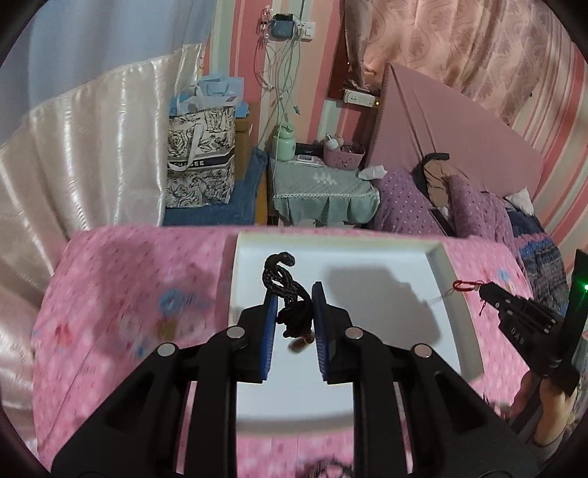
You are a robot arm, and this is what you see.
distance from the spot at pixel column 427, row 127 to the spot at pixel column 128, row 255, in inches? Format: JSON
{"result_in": 47.4}
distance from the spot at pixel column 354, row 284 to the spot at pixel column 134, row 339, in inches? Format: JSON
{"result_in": 11.2}
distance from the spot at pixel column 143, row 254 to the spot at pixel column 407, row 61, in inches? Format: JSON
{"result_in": 47.1}
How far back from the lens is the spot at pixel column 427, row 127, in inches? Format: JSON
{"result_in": 34.3}
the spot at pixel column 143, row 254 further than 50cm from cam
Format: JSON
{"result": false}
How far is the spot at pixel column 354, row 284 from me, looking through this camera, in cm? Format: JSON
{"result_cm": 29.1}
